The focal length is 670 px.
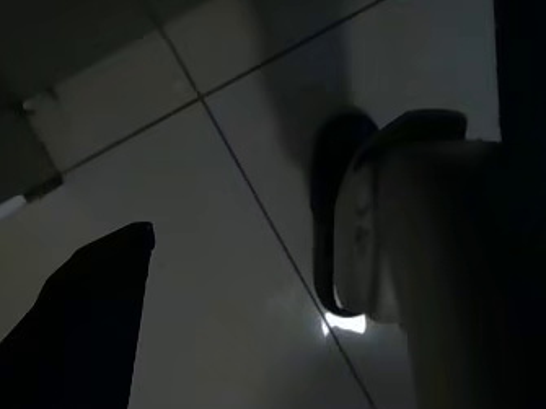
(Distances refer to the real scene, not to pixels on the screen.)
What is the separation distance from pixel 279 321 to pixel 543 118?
0.320 metres

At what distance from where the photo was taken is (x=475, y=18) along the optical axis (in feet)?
1.992

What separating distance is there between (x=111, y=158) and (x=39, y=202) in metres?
0.081

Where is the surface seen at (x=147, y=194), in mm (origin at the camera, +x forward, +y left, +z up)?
(634, 118, 10)

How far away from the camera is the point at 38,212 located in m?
0.637

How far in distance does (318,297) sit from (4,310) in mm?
304

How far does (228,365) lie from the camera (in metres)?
0.672

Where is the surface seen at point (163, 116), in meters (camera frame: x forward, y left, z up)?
(0.618, 0.101, 0.082)

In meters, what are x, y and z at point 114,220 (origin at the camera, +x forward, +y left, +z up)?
(0.639, 0.149, -0.015)

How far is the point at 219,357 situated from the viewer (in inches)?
26.39

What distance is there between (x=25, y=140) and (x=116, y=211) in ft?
0.342

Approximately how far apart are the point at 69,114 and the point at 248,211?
7.41 inches

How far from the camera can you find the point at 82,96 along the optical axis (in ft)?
2.012

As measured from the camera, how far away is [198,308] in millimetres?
658

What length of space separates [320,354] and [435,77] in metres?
0.296

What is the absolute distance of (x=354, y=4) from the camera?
1.965ft

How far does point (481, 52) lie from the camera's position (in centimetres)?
61.3

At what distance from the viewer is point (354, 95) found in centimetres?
61.6
